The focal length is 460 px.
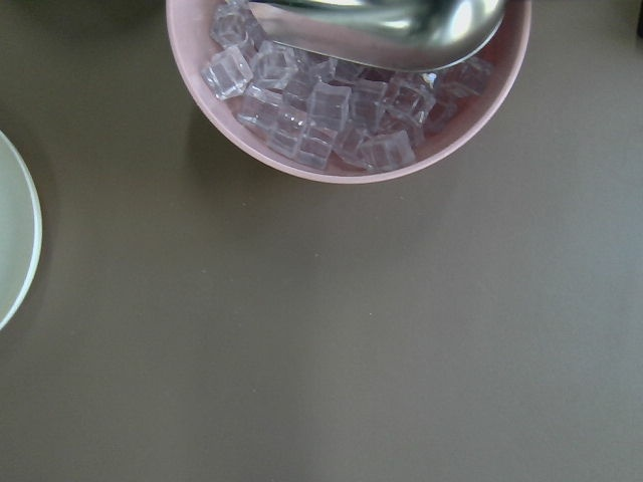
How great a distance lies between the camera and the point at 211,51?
29.8cm

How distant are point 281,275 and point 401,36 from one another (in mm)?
181

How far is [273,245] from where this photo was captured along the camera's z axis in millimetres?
345

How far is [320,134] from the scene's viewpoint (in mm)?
298

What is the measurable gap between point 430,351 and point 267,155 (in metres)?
0.184

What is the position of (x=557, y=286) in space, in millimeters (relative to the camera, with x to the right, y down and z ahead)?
(171, 35, 339)

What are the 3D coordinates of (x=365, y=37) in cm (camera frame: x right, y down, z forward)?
(2.4, -11.2, 25.8)

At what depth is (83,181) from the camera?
35.1 cm

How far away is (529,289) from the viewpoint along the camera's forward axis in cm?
34.0

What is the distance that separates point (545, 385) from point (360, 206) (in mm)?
186

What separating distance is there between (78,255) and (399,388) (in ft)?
0.845

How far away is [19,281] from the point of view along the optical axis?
338 millimetres

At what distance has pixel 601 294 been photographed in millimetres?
338

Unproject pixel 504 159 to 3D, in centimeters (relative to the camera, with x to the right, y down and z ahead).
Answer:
(13.5, -6.0, 34.5)

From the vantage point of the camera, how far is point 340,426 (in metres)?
0.338

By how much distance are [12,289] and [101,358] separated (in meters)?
0.082

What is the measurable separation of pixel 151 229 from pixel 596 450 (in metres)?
0.362

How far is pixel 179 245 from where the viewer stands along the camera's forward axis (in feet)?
1.138
